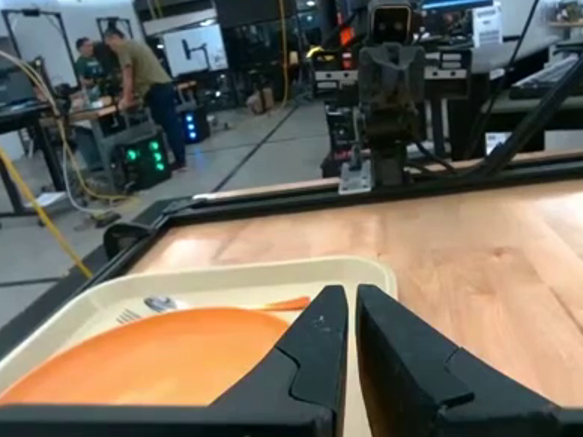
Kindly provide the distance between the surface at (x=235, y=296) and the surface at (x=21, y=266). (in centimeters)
They're about 330.5 centimeters apart.
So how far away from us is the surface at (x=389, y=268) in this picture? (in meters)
Close to 0.535 meters.
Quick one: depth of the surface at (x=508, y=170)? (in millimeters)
I'd estimate 738 millimeters.
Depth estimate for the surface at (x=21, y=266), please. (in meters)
I'd say 3.313 meters.
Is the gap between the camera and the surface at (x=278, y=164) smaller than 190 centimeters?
No.
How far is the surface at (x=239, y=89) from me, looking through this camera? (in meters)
Roughly 5.680 meters from the viewpoint.
